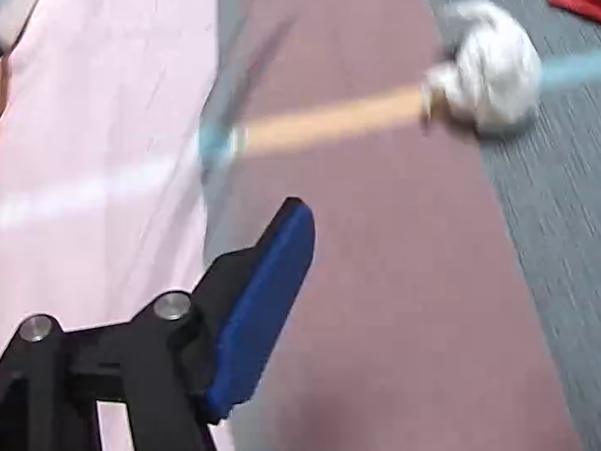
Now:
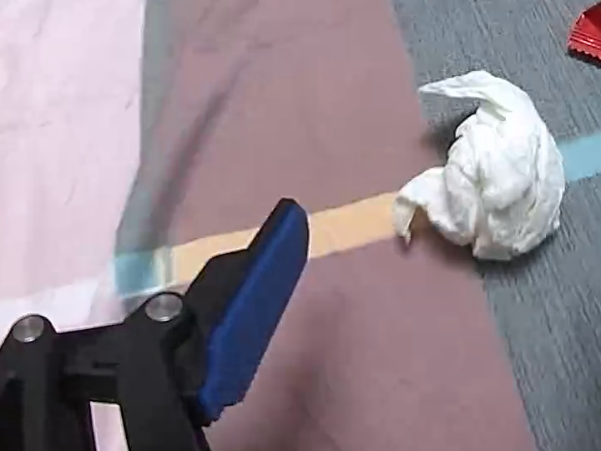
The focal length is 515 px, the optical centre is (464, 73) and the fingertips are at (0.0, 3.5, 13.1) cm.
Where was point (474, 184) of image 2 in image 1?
[478, 68]
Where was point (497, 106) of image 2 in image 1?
[494, 20]
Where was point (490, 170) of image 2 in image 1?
[489, 59]
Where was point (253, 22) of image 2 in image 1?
out of view
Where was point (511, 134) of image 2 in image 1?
[504, 37]
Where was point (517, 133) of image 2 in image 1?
[508, 37]
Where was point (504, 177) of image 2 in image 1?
[499, 63]
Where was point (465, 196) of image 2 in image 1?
[471, 75]
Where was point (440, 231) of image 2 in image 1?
[452, 109]
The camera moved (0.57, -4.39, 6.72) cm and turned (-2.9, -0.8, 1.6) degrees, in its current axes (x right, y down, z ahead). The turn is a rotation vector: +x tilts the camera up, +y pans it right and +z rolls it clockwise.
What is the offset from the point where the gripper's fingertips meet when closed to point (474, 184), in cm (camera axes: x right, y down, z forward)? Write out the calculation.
In image 1: (478, 68)
Lens distortion: small
With the camera's turn undone = (478, 68) rotated by (2.9, 0.8, -1.6) degrees = (485, 41)
Parallax in y = 41 - 184 = -143 px
Pixels from centre = 41 - 73 = -32 px
Depth = (focal length · move down - pixels from centre · move ahead) / parallax = (515 · (-4.39) - (-32) · 6.72) / (-143) = (-2260.85 - (-215.04)) / (-143) = -2045.81 / (-143) = 14.3 cm
Right of the camera = (x - centre x) · depth / focal length = (474 - 464) · 14.3 / 515 = 0.3 cm
Down from the camera = (y - centre y) · depth / focal length = (184 - 73) · 14.3 / 515 = 3.1 cm
From the fingertips = (right, down, depth) - fingertips = (0.3, 3.1, 14.3) - (0.0, 3.5, 13.1) = (0.3, -0.4, 1.2) cm
If I closed now, would that point be between the fingertips? maybe
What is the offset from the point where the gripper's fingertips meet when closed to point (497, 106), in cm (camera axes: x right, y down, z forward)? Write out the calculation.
In image 1: (494, 20)
Lens distortion: small
With the camera's turn undone = (494, 20) rotated by (2.9, 0.8, -1.6) degrees = (500, -7)
Parallax in y = -7 - 106 = -113 px
Pixels from centre = -7 - 73 = -80 px
Depth = (focal length · move down - pixels from centre · move ahead) / parallax = (515 · (-4.39) - (-80) · 6.72) / (-113) = (-2260.85 - (-537.6)) / (-113) = -1723.25 / (-113) = 15.2 cm
Right of the camera = (x - centre x) · depth / focal length = (497 - 464) · 15.2 / 515 = 1.0 cm
Down from the camera = (y - centre y) · depth / focal length = (106 - 73) · 15.2 / 515 = 1.0 cm
From the fingertips = (right, down, depth) - fingertips = (1.0, 1.0, 15.2) - (0.0, 3.5, 13.1) = (1.0, -2.5, 2.1) cm
If I closed now, would that point be between the fingertips? no
